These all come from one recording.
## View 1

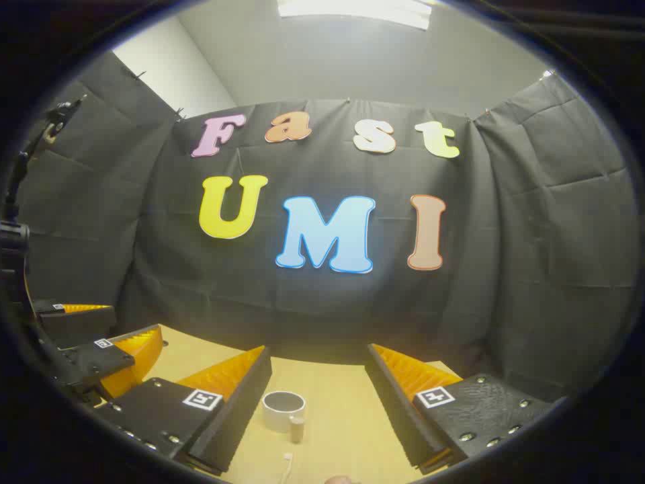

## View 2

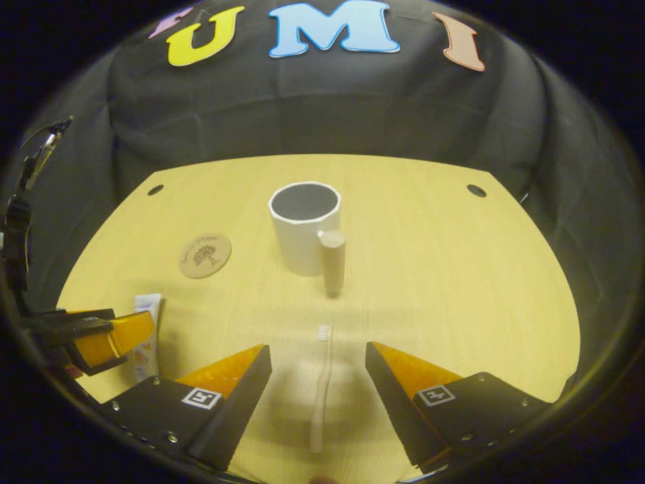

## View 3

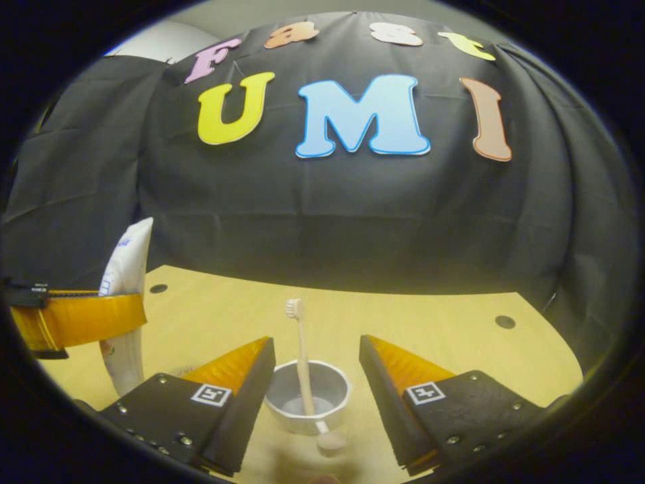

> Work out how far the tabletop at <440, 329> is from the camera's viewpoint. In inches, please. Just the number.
13.2
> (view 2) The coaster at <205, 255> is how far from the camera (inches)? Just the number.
11.5
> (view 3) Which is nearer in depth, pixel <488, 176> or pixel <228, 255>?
pixel <488, 176>
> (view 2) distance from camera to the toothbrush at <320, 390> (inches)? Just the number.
6.5
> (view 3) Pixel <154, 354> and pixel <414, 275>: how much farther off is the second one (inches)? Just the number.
11.9
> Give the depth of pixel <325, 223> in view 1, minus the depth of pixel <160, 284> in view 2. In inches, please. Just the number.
20.4
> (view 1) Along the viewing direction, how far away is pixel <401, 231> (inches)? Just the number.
28.8
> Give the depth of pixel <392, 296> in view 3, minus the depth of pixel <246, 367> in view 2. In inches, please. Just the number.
14.9
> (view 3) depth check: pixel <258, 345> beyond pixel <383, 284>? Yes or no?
no
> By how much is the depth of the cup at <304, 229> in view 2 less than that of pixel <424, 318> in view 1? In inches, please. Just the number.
18.1
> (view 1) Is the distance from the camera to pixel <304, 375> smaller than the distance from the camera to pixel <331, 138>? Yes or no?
yes
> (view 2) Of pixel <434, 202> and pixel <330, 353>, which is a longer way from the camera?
pixel <434, 202>
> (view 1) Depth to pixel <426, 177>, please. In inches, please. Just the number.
30.6
